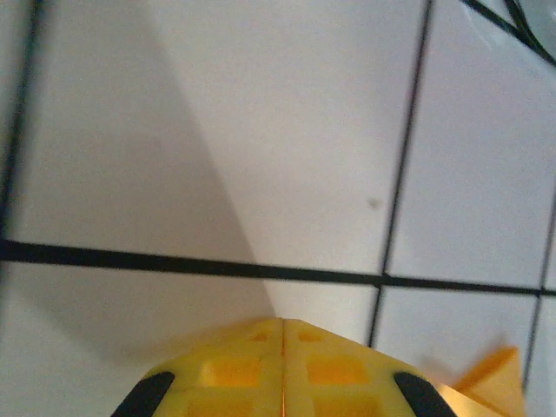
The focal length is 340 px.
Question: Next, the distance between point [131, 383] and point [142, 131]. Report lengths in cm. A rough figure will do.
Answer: 6

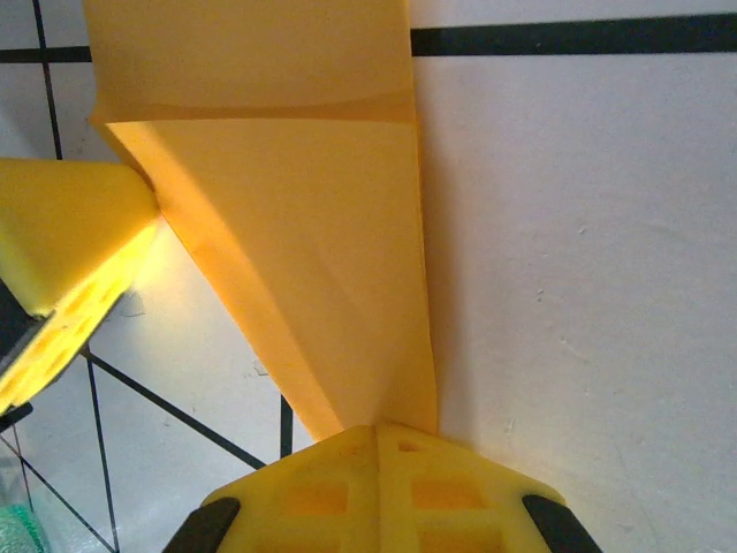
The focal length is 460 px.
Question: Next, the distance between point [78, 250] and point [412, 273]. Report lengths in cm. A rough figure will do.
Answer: 7

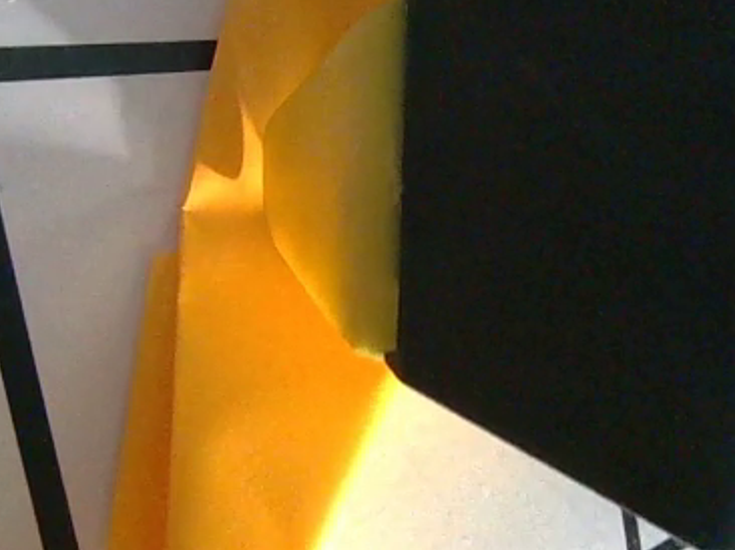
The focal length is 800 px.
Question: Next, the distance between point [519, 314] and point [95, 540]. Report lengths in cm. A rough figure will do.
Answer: 6

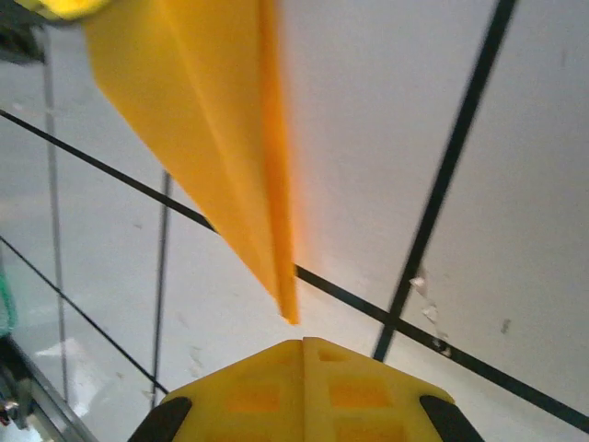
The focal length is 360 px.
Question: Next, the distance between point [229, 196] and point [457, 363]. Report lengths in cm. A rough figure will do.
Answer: 8

